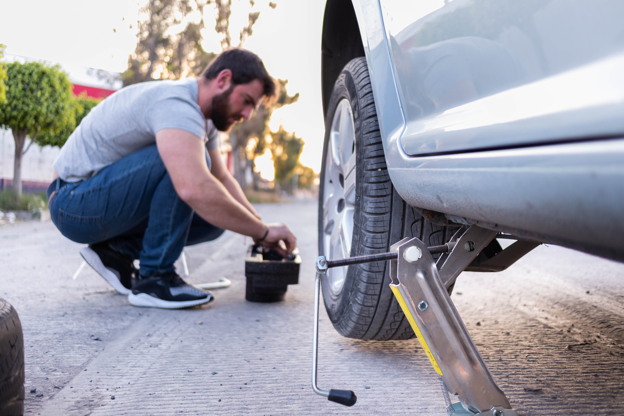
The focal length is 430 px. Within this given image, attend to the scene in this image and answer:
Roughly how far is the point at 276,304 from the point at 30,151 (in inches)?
520

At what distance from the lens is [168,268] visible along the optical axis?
2164 millimetres

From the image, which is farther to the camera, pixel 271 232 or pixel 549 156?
pixel 271 232

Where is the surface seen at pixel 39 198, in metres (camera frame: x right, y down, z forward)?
(-5.13, -0.18, 8.01)

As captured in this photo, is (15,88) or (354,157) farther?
(15,88)

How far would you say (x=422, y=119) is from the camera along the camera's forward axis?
976 millimetres

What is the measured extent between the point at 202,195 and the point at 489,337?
132 centimetres

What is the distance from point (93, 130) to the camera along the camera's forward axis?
86.5 inches

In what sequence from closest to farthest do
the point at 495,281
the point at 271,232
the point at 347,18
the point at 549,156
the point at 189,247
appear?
the point at 549,156 < the point at 347,18 < the point at 271,232 < the point at 495,281 < the point at 189,247

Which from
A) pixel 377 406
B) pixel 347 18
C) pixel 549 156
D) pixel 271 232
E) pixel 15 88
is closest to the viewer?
pixel 549 156

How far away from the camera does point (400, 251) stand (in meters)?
0.91

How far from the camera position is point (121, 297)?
88.3 inches

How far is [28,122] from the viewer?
768cm

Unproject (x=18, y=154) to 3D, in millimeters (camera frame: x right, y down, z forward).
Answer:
(-5538, -1014, 8023)

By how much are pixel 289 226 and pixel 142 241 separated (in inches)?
167

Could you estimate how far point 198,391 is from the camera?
1.16 meters

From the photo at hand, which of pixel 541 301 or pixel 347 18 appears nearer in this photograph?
pixel 347 18

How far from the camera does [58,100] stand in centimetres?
812

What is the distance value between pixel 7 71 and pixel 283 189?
39.5m

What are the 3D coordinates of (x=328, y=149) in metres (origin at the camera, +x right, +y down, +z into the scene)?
(0.07, -0.26, 1.93)

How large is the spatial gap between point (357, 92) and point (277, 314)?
108cm

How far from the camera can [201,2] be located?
18.0 meters

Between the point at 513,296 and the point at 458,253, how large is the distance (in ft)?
5.07
